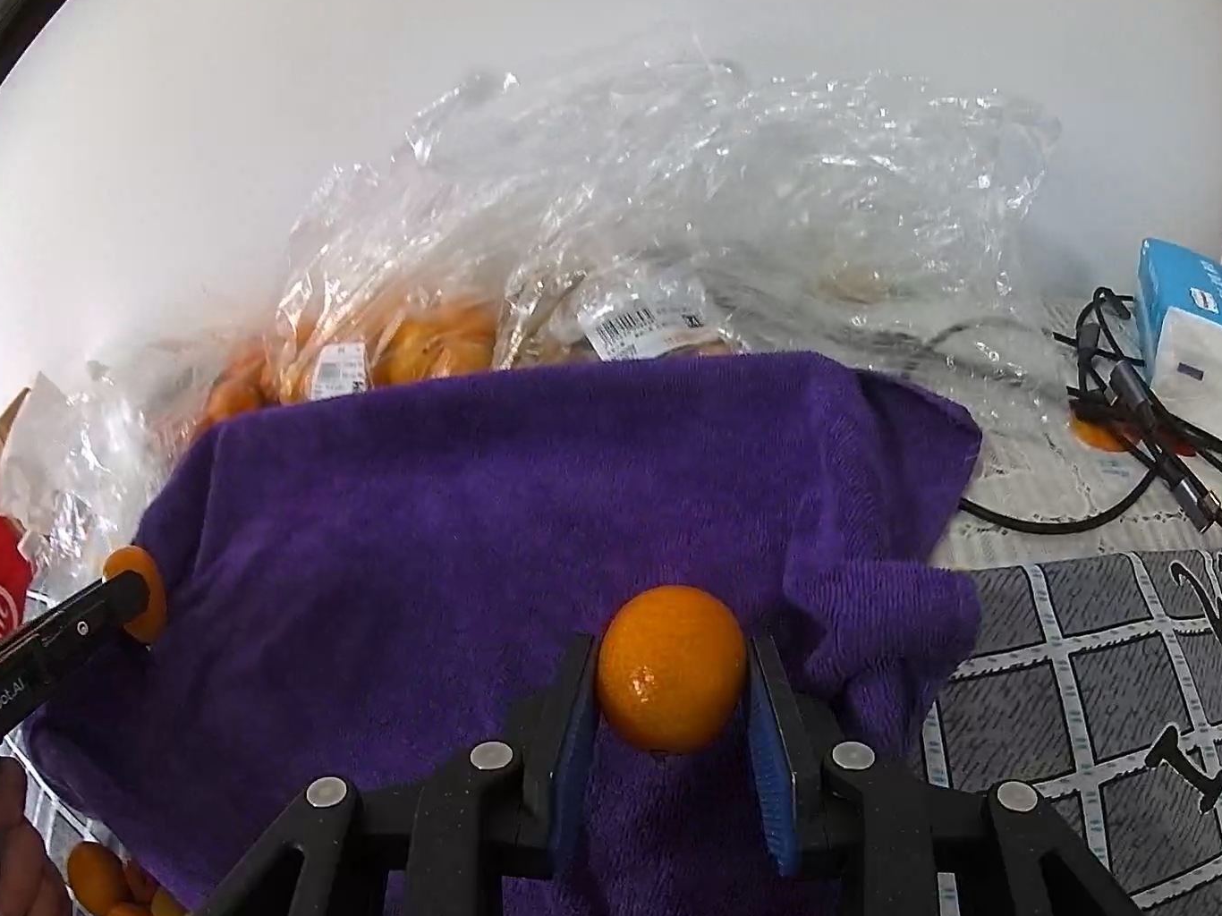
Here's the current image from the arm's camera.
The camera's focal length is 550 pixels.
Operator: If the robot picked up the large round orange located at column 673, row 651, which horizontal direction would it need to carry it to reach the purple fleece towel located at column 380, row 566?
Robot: left
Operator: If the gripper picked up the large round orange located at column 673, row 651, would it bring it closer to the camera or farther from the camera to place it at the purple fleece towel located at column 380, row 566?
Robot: farther
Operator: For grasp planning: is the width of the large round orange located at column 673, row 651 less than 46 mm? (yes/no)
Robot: yes
